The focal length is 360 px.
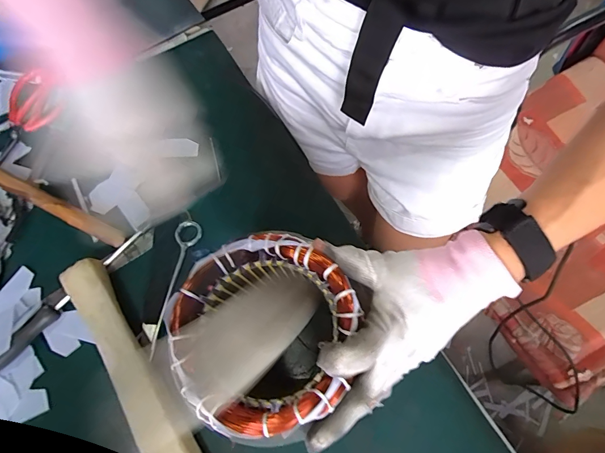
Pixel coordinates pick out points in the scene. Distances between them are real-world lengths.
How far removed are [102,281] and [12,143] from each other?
28.2 centimetres

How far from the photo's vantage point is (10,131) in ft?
1.735

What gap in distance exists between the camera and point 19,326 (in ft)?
1.430

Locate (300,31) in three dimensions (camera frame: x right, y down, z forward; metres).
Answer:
(-0.001, -0.194, 0.358)

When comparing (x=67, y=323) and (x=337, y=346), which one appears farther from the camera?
(x=67, y=323)

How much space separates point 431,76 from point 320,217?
1.040 feet

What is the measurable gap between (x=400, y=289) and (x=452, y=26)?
21.6 centimetres

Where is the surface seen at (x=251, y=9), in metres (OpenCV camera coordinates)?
(-0.214, -0.927, 1.554)

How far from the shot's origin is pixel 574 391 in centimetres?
53.4

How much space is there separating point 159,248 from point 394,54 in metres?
0.350

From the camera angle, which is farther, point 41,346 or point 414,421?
point 41,346

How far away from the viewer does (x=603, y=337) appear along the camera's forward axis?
0.531 metres

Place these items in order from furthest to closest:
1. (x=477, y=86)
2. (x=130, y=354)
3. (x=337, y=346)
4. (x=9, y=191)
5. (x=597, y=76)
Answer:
1. (x=597, y=76)
2. (x=9, y=191)
3. (x=130, y=354)
4. (x=477, y=86)
5. (x=337, y=346)

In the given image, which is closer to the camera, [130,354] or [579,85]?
[130,354]

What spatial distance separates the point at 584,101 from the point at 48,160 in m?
0.930

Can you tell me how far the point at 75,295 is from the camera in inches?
16.04

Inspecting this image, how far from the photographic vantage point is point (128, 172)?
509mm

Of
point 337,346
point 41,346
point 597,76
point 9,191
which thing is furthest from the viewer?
point 597,76

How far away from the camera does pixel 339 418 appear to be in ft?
0.793

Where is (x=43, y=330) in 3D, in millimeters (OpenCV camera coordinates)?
(-298, 121, 430)

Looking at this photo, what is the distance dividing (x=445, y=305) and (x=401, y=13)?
0.229 m

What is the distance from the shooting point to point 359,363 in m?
0.223

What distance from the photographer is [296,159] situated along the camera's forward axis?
22.17 inches
